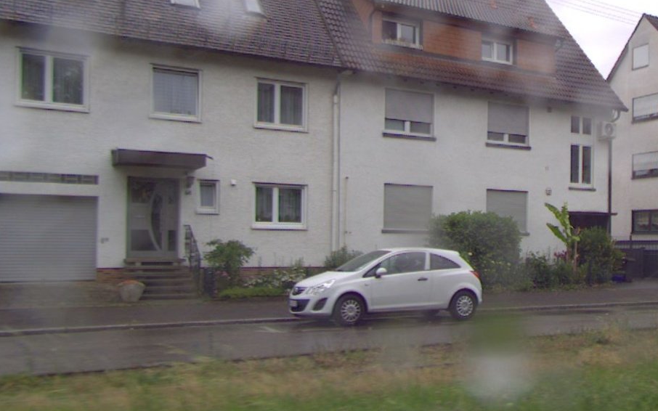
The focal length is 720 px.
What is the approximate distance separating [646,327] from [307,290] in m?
6.16

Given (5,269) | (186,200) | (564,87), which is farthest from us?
(564,87)

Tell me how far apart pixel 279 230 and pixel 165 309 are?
21.2ft

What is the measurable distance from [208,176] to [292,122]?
2856 mm

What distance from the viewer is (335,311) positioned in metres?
13.6

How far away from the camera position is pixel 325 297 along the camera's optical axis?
13538 mm

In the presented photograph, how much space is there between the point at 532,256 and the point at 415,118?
18.8ft

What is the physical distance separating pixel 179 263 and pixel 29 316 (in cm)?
622

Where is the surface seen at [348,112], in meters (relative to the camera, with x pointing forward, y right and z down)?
(22.13, 0.66, -2.71)

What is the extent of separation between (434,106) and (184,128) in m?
7.90

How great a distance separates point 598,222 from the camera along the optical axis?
908 inches

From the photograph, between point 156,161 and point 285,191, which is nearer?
point 156,161

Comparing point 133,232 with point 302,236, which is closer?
point 133,232

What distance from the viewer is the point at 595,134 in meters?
25.8

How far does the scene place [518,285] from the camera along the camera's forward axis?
2068 centimetres

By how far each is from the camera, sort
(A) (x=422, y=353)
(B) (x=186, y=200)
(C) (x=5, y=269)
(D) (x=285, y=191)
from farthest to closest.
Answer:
1. (D) (x=285, y=191)
2. (B) (x=186, y=200)
3. (C) (x=5, y=269)
4. (A) (x=422, y=353)

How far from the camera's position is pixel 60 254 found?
19588mm

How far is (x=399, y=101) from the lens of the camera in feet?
75.0

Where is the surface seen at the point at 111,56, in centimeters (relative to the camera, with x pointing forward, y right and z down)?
(1981, -545, -367)

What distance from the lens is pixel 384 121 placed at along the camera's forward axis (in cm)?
2290

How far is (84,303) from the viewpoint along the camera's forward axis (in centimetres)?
1583

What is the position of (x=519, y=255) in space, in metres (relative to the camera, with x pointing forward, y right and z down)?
(20.94, 5.72, 1.45)

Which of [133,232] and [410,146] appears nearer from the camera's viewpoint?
[133,232]
